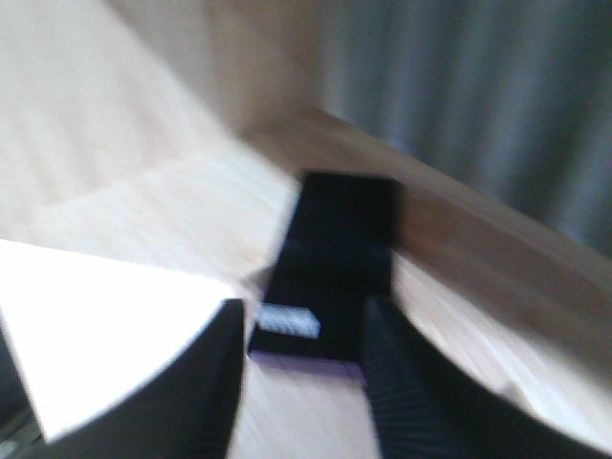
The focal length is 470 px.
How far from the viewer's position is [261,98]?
17.11 inches

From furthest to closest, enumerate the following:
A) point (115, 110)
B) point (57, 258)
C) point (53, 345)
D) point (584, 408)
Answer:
point (115, 110) → point (57, 258) → point (53, 345) → point (584, 408)

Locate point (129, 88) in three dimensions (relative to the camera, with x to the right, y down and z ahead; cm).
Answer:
(-13.0, -9.2, 34.9)

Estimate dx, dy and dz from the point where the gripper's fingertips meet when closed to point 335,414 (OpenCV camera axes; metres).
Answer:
(0.013, 0.064, 0.102)

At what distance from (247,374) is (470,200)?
21.2cm

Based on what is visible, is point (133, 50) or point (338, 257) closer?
point (338, 257)

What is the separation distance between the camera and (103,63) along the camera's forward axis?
0.33m

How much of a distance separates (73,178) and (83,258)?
69mm

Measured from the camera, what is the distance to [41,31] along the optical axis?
0.29m

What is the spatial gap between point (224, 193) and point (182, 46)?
0.383 feet

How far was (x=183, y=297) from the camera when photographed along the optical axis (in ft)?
0.93

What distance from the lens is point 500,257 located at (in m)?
0.30

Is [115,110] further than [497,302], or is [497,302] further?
[115,110]

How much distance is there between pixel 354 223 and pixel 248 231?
2.94 inches

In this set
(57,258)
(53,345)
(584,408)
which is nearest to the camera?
(584,408)

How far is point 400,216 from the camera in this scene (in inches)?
13.31

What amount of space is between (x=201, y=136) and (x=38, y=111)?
12.7 centimetres

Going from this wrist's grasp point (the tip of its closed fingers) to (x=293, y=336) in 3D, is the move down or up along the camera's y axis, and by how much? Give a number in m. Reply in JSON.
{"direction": "down", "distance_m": 0.035}

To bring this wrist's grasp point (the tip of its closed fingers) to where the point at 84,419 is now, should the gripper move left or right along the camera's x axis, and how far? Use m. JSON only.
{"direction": "left", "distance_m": 0.105}

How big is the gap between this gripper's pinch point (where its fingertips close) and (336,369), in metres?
0.13

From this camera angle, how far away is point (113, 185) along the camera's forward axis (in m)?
0.37

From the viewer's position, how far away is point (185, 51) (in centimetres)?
36.6

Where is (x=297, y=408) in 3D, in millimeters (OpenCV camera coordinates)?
(-4, 93, 225)

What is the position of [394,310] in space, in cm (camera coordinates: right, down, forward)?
(2.0, 2.2, 10.7)

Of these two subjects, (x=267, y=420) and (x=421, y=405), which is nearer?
(x=421, y=405)

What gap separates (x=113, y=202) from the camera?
366mm

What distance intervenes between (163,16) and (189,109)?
73 mm
